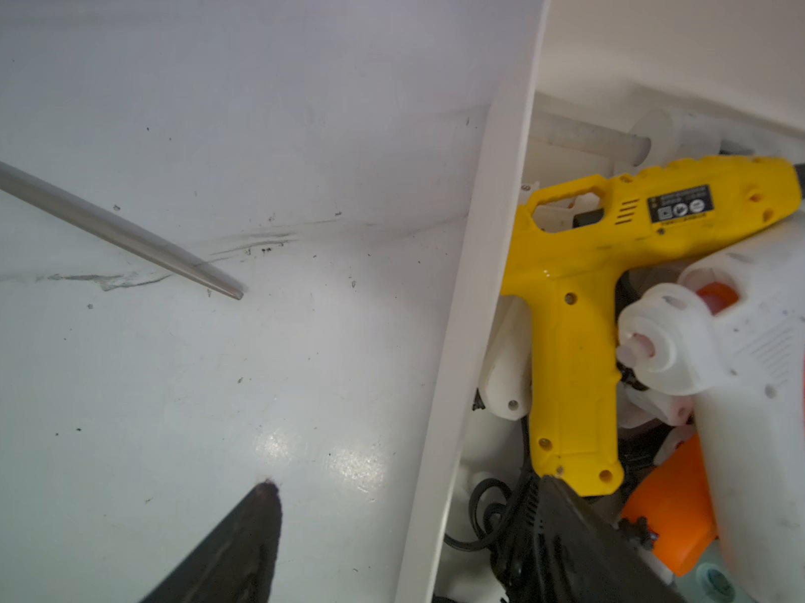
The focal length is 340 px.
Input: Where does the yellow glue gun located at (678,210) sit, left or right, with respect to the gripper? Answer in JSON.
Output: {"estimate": "right"}
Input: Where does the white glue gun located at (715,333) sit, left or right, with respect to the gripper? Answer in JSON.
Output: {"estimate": "right"}
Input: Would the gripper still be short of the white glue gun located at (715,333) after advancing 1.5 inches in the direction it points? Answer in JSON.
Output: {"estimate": false}
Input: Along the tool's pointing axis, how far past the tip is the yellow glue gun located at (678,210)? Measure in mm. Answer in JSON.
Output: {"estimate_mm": 57}
